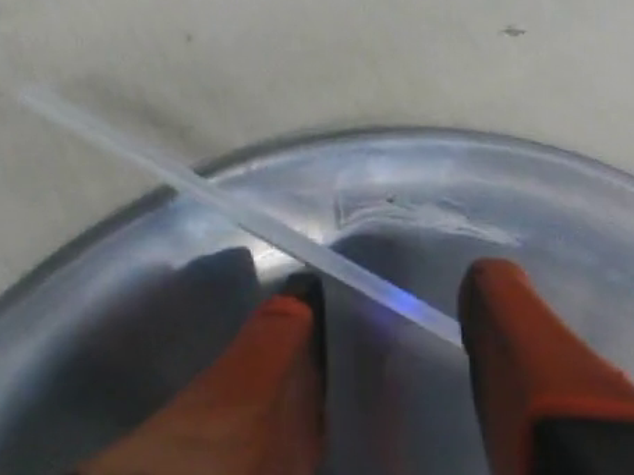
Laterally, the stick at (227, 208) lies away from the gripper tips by 3.9 centimeters to the left.
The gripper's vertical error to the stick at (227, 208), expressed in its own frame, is 0.3 centimeters up.
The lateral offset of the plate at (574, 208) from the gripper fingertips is 4.6 centimeters to the right.
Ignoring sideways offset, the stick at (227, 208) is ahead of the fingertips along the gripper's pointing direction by 4.2 centimeters.
